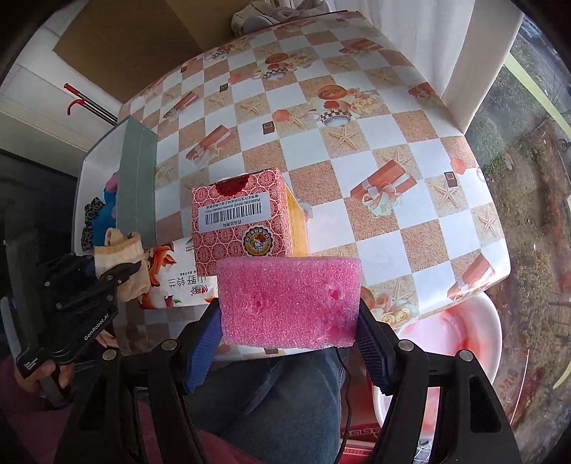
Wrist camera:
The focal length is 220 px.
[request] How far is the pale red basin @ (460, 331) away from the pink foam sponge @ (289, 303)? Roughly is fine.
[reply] 25 inches
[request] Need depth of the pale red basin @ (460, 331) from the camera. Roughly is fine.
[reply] 17 inches
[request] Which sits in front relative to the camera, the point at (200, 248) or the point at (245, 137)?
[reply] the point at (200, 248)
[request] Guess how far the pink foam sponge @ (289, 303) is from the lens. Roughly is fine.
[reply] 4 inches
